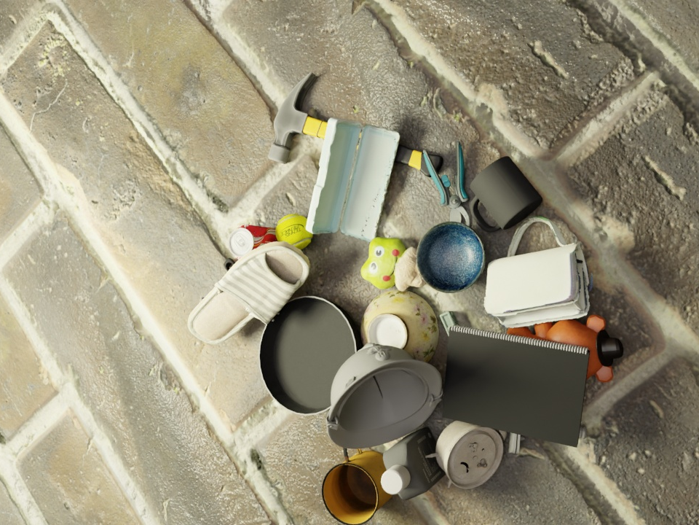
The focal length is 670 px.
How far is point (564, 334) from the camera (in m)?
0.964
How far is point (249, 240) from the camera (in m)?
1.158
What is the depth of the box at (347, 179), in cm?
112.6
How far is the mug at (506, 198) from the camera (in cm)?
106.3
